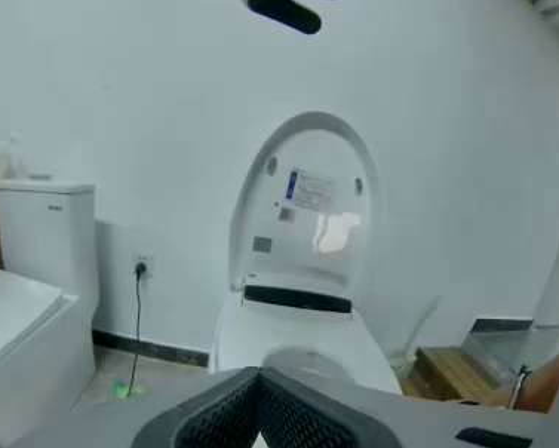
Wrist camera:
How far from the camera would you say the upright white oval toilet lid at 306,201 is?
63.6 cm
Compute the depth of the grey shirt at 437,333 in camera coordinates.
no grey shirt in this image
Is the separation between the point at 103,310 and the camera under 31 cm?
no
